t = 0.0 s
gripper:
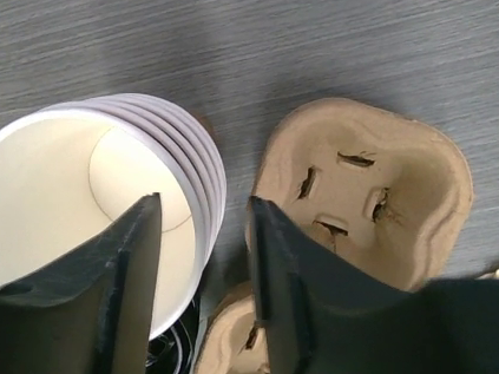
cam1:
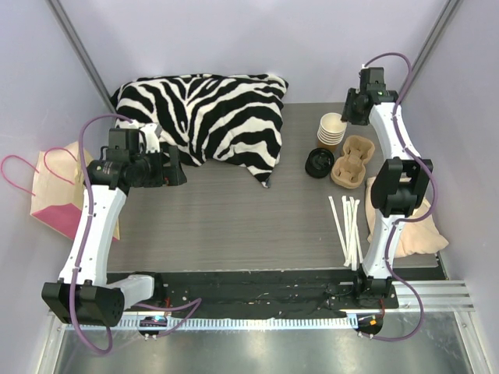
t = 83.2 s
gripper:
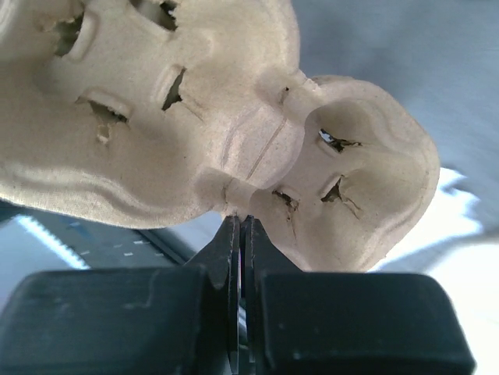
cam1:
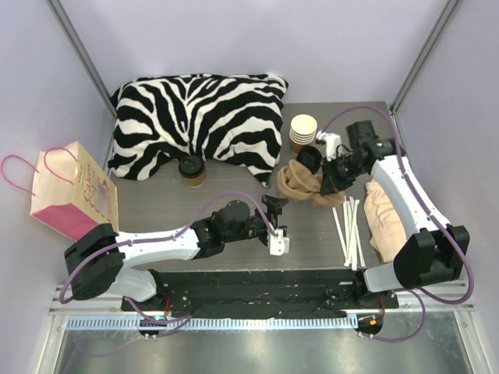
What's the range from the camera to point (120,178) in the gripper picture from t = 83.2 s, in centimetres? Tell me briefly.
Roughly 11.9 centimeters.
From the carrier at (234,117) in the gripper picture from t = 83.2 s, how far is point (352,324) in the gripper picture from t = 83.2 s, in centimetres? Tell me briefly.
Somewhere around 9.8 centimeters.
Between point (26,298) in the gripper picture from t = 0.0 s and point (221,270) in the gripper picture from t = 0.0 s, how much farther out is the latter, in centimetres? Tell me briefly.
25.6 centimeters more distance.
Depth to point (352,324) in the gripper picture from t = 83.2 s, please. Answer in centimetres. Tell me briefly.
3.1 centimeters or so.
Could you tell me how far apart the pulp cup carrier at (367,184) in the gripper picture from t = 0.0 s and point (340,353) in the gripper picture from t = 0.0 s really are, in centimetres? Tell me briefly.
Close to 23.3 centimeters.
